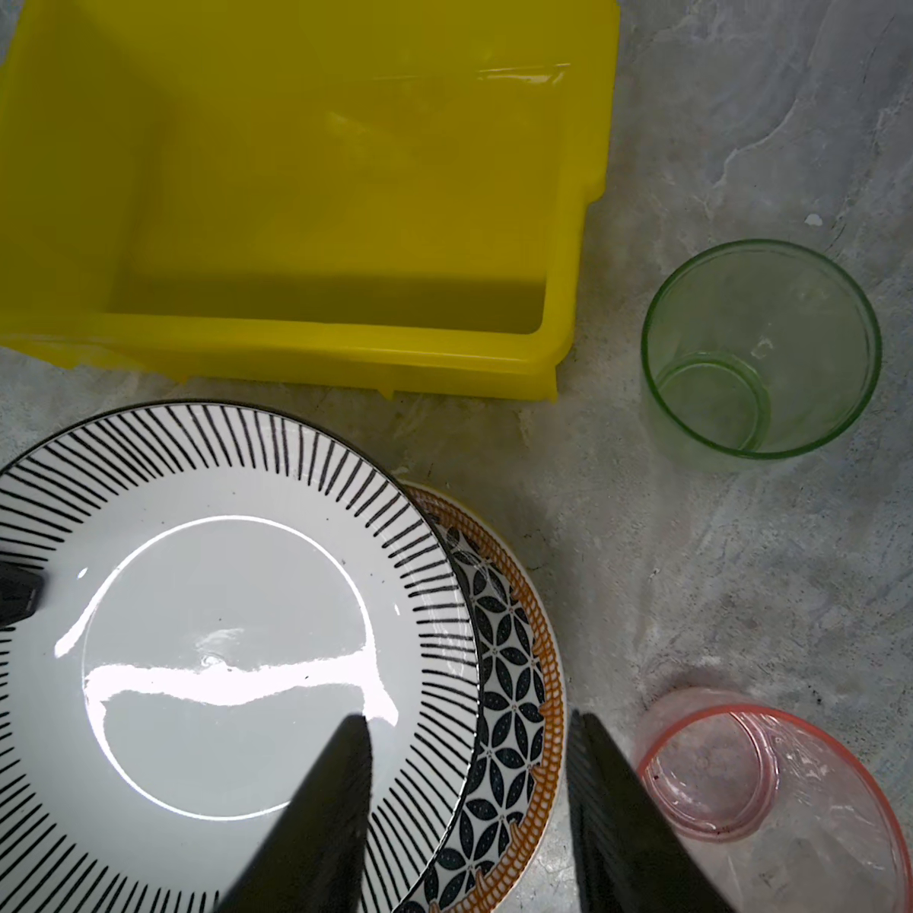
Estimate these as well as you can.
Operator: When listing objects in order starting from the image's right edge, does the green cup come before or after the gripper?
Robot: Before.
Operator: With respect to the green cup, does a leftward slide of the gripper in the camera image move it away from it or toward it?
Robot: Away from it.
